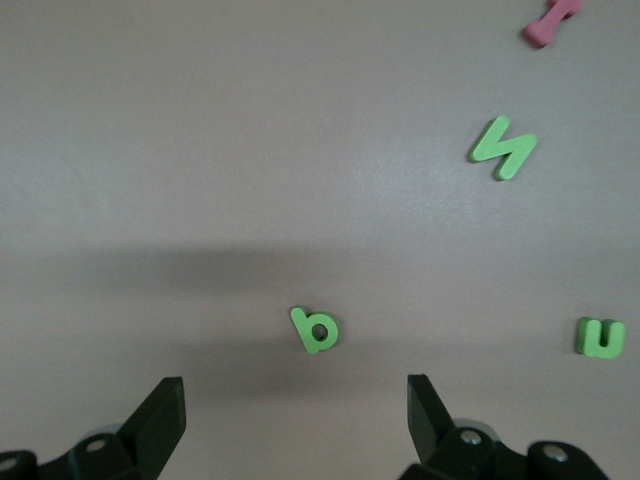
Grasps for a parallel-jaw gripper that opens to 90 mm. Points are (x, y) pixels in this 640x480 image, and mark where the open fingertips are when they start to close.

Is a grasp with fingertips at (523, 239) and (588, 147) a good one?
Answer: No

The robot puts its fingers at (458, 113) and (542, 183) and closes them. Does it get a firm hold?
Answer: Yes

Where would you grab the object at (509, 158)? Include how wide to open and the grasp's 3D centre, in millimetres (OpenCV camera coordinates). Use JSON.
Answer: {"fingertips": [[466, 126], [534, 171]], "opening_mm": 52, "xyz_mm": [113, -59, 244]}

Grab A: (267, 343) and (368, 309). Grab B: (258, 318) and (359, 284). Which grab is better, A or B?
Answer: A

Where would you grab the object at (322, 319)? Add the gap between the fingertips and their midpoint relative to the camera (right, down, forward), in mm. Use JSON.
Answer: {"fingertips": [[285, 337], [348, 308]], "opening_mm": 46, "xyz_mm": [-4, 53, 254]}

